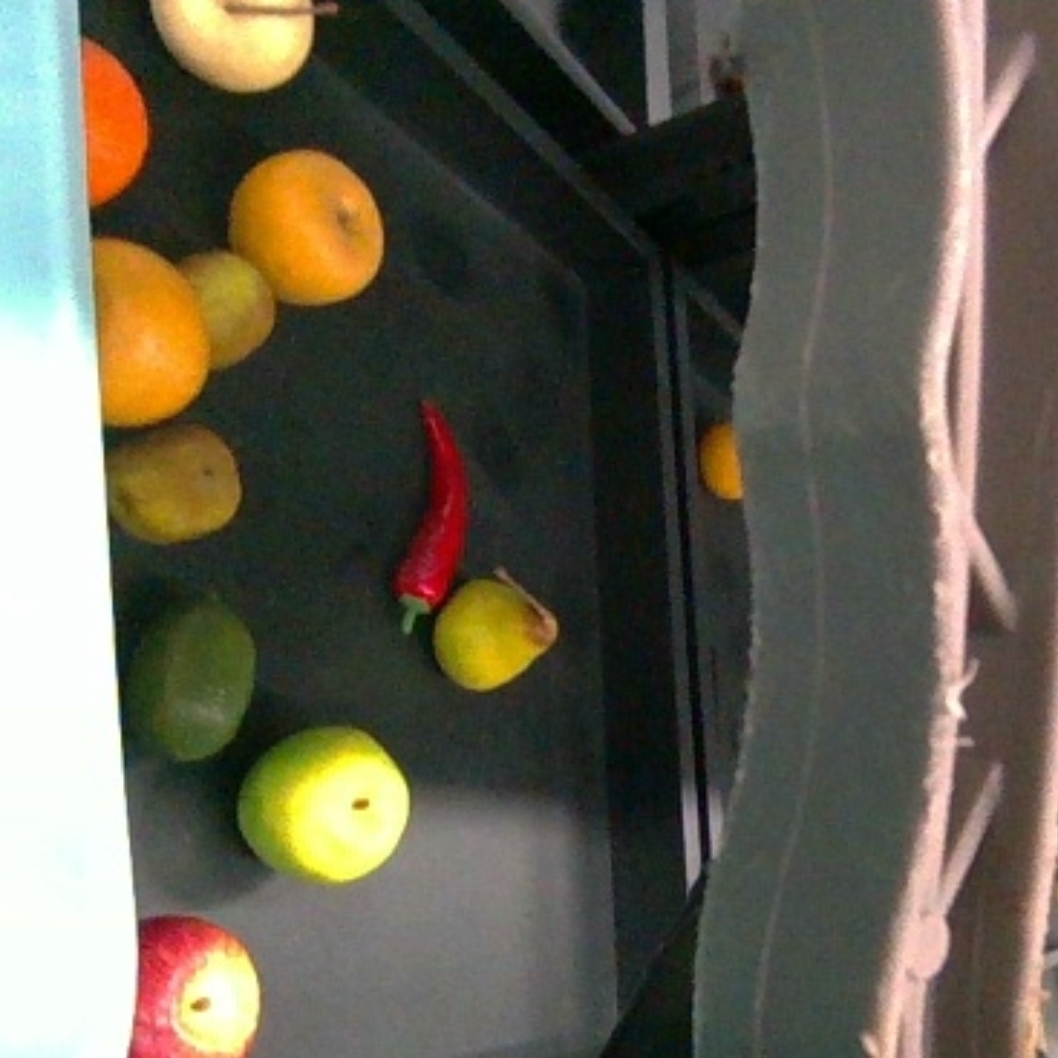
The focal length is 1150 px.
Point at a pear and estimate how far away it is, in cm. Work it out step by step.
Pixel: (497, 632)
Edges: (447, 675), (527, 595)
Size in pixels = sqrt((527 - 447)^2 + (675 - 595)^2) = 113 px
Actual size: about 7.2 cm
Depth = focal length * actual size / size in pixels = 1150 * 7.2 / 113 = 73.3 cm
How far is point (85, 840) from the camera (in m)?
0.218
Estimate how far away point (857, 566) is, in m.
0.063
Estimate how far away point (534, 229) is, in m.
0.928
